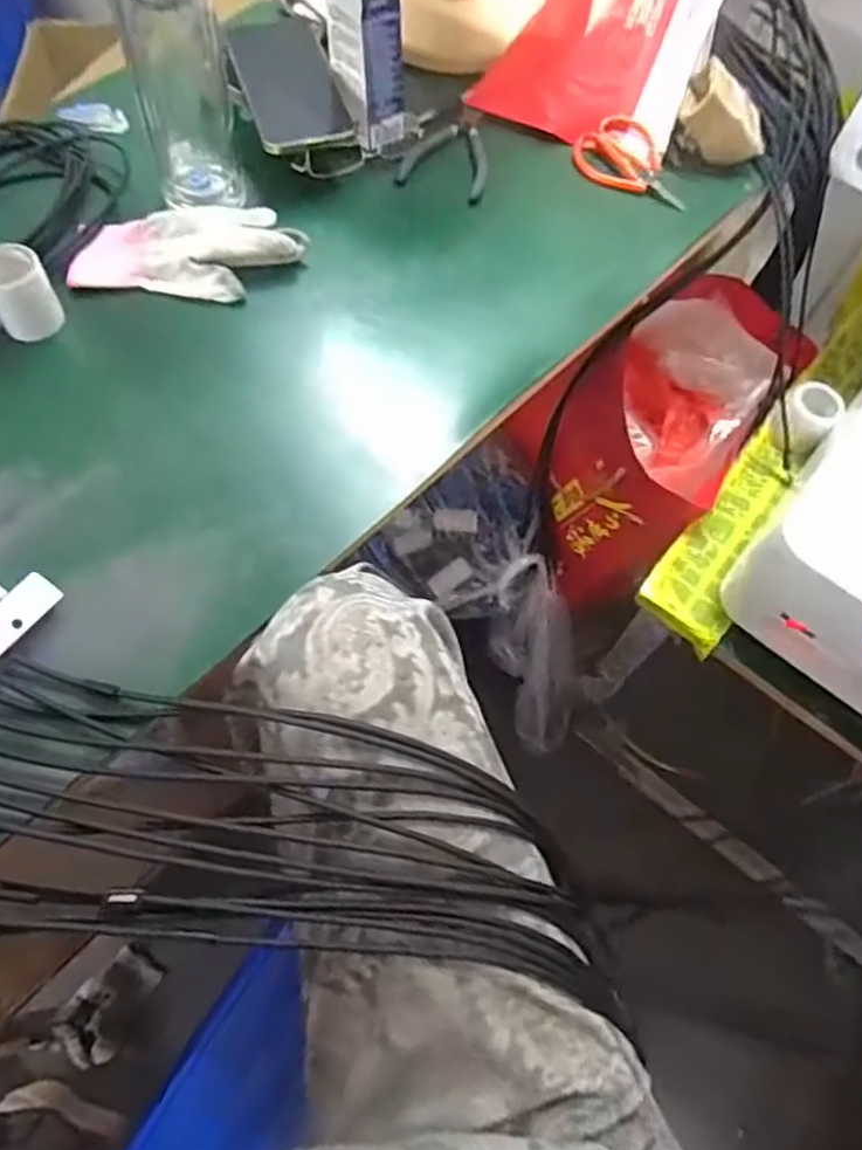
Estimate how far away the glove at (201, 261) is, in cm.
55.4
